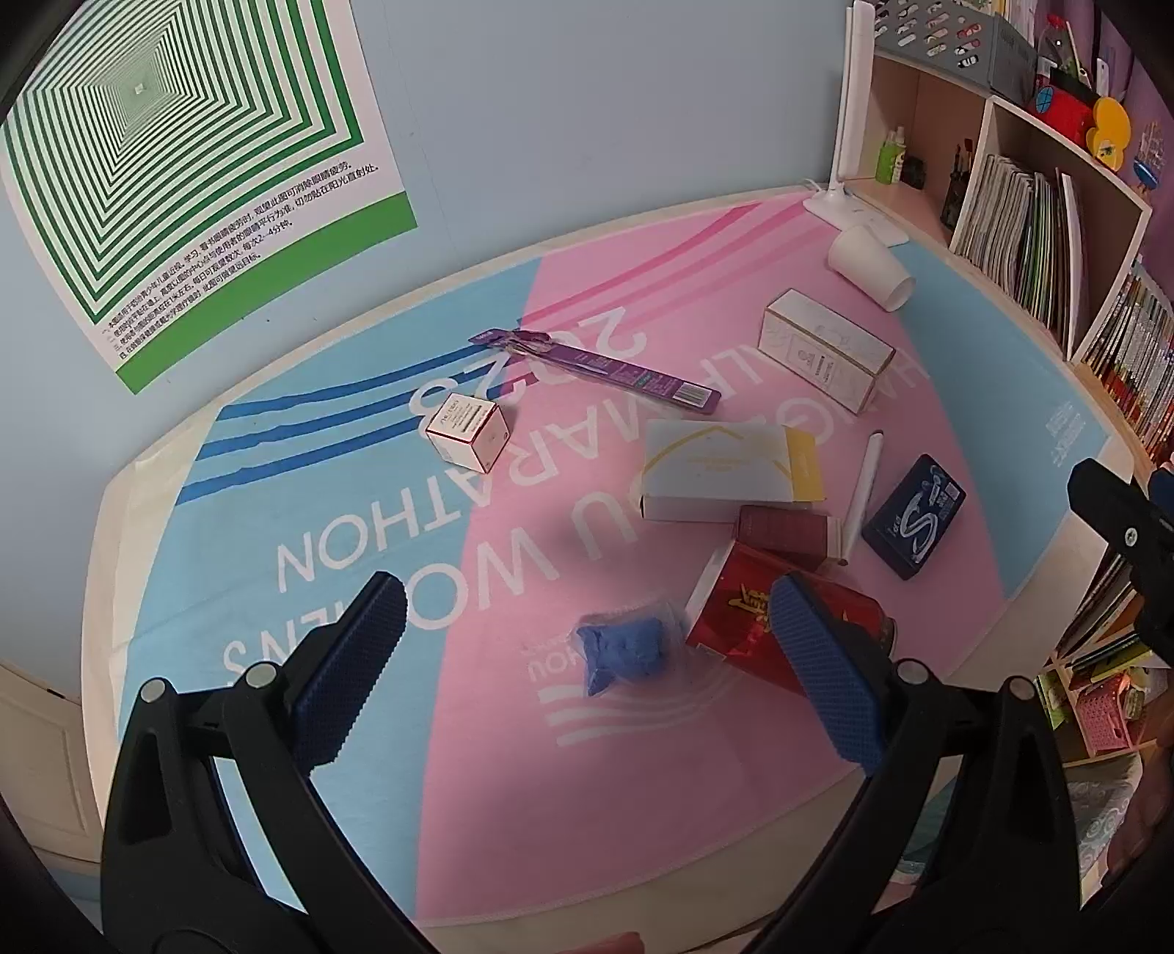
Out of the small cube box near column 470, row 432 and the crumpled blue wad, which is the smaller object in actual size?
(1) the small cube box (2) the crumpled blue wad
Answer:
2
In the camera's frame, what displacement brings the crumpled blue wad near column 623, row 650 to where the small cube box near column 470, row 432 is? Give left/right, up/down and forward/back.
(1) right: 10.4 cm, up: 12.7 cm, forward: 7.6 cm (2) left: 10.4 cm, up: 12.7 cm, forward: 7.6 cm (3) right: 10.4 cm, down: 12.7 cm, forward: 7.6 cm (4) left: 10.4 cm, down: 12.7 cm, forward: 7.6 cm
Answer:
2
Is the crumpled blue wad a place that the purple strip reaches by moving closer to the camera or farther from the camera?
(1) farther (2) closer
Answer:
2
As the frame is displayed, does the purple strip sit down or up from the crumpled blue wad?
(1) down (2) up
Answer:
2
